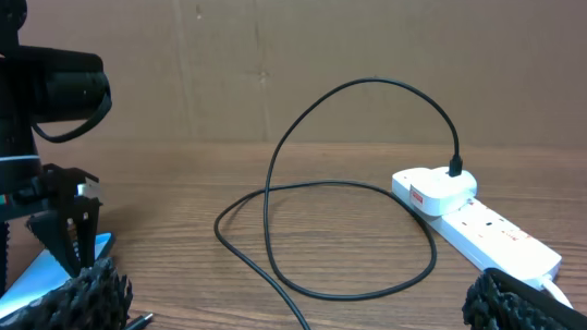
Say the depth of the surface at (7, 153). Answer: 28.8 centimeters
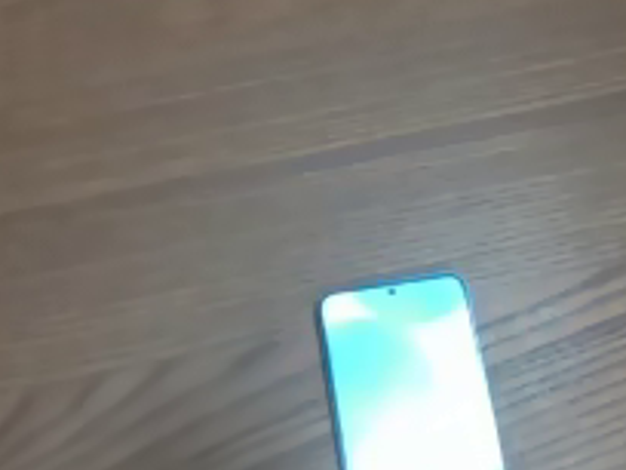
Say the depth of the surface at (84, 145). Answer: 53.1 centimeters
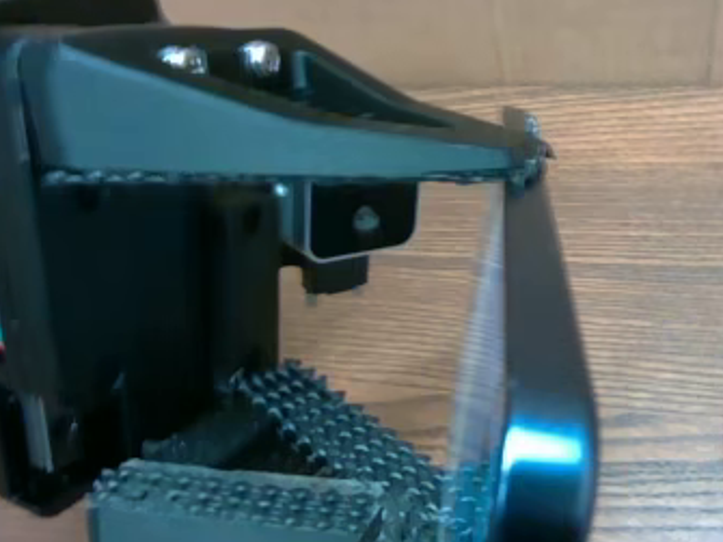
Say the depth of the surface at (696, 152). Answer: 42.4 centimeters
